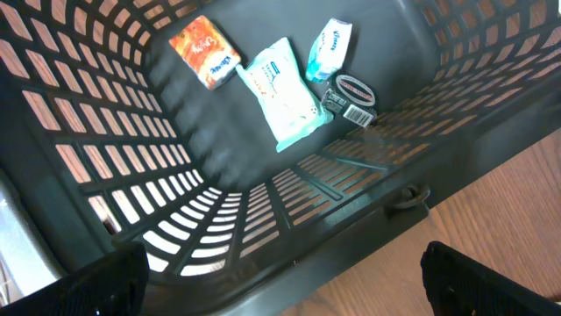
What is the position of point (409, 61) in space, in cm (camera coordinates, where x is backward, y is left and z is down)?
(-38.5, -17.2, -13.1)

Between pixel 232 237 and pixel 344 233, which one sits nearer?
pixel 344 233

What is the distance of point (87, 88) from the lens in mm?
221

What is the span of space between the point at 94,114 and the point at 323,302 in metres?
0.368

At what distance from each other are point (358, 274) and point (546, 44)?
334 mm

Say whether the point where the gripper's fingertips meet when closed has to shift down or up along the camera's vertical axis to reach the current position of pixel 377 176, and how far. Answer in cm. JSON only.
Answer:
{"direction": "up", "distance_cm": 2.3}

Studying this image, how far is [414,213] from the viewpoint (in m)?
0.129

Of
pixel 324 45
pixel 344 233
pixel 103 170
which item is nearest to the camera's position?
pixel 344 233

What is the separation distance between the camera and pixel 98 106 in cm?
22.1

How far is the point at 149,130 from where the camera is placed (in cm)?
28.8

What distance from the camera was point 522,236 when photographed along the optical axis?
0.429 metres

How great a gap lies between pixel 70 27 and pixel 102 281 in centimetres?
25.1

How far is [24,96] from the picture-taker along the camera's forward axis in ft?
0.514

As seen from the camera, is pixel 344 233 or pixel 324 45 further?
pixel 324 45

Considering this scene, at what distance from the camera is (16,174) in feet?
0.438

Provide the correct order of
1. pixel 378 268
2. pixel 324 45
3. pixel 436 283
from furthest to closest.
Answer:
1. pixel 378 268
2. pixel 324 45
3. pixel 436 283

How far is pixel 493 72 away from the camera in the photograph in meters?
0.255

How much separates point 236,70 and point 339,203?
0.862 feet

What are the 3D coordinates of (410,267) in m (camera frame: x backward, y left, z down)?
(-0.417, -0.188, 0.160)

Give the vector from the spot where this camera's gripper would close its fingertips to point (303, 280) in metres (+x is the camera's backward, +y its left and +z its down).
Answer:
(-0.033, -0.010, 0.021)

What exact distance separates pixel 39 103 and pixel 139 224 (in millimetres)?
92

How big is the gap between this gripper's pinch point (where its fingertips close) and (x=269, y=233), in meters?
0.084

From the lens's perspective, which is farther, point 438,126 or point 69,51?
point 69,51

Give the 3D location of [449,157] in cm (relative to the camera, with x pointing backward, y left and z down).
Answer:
(-14.1, -8.3, -0.1)

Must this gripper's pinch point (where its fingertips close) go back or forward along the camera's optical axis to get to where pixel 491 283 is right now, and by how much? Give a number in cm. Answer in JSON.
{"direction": "back", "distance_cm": 3.1}

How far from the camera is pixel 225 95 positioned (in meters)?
0.370

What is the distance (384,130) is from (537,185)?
1.099ft
